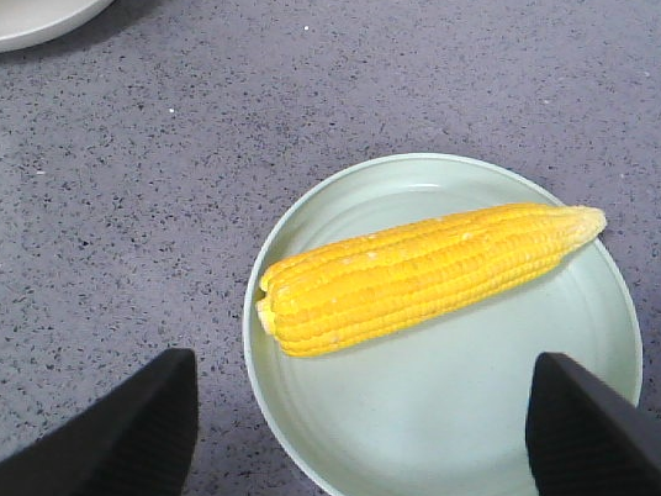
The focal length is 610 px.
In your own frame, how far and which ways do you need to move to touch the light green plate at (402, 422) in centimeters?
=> 1.8 right, 11.2 down, 13.6 forward
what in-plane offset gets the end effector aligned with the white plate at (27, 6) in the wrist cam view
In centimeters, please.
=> 21.0 left, 6.8 up
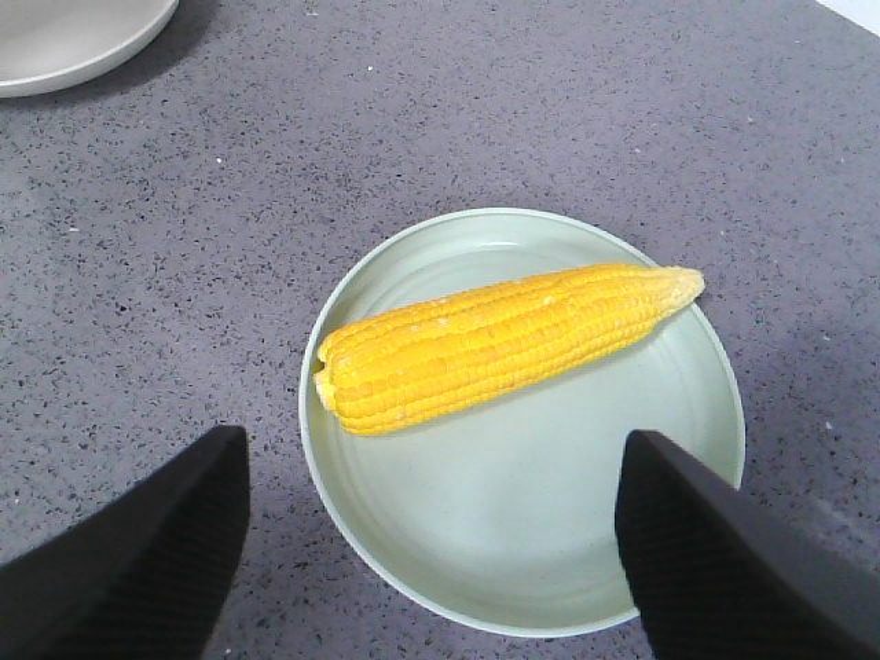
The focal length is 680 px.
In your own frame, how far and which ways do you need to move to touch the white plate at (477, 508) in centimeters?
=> 1.8 right, 11.2 down, 13.6 forward
